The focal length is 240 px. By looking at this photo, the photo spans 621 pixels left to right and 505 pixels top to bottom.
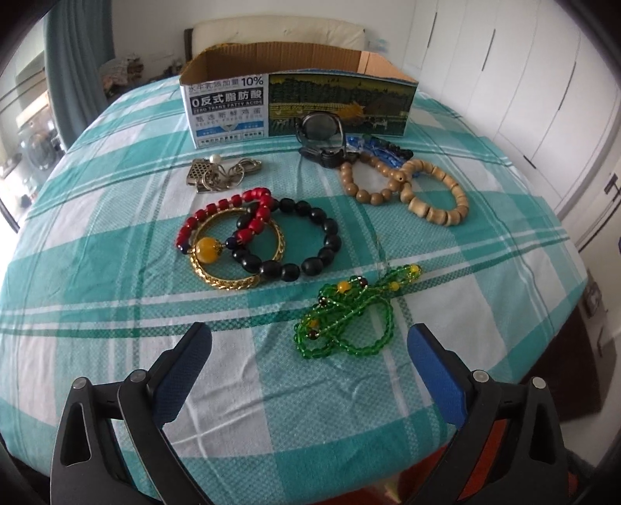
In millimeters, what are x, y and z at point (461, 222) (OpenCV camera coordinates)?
(150, -34, 199)

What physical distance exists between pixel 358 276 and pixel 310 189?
90 mm

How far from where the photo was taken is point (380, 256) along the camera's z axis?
0.167 metres

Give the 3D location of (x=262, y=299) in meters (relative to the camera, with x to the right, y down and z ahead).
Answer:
(-0.028, 0.025, 0.141)

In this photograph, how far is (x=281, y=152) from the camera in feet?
0.759

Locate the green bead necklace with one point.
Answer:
(347,317)

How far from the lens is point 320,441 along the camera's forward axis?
0.318 feet

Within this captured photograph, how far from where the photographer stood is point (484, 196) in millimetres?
232

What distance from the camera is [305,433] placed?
0.325ft

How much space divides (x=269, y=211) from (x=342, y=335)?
0.092 metres

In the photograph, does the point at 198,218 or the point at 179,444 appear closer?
the point at 179,444

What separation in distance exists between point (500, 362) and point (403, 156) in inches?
9.14

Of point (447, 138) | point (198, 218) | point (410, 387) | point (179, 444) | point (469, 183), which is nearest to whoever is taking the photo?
point (179, 444)

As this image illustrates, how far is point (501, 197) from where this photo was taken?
239mm

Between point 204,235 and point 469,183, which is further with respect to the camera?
point 469,183

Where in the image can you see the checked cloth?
(97, 272)

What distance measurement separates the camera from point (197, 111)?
19.5 cm

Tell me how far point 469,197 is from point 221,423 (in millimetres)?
306

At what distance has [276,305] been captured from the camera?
139 millimetres
